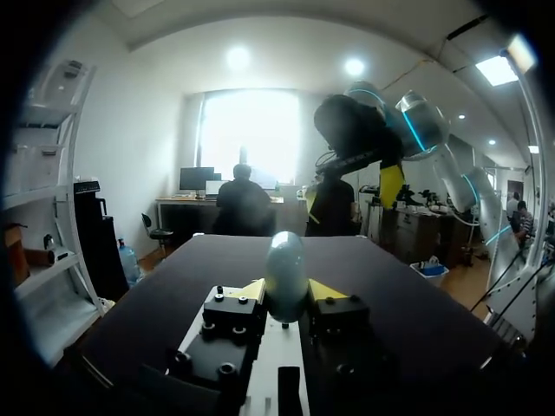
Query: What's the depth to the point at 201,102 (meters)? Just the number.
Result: 2.52
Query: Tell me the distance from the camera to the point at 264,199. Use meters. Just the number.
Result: 1.86
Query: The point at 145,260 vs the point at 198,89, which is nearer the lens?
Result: point at 145,260
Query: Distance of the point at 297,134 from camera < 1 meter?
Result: nope
